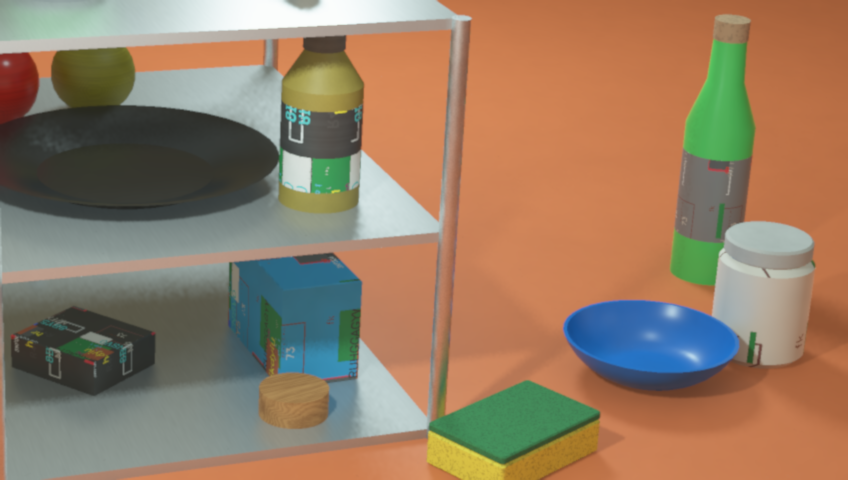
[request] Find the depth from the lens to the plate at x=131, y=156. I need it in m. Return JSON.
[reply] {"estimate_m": 1.45}
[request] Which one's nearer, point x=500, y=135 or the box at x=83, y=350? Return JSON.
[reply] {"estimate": "box at x=83, y=350"}
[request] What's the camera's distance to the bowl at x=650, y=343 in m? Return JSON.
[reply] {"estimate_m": 1.57}
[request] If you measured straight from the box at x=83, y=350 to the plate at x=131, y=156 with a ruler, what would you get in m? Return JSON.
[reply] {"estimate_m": 0.15}
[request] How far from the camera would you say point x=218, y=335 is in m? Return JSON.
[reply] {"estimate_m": 1.54}
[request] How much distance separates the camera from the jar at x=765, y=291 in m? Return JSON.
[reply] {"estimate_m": 1.52}
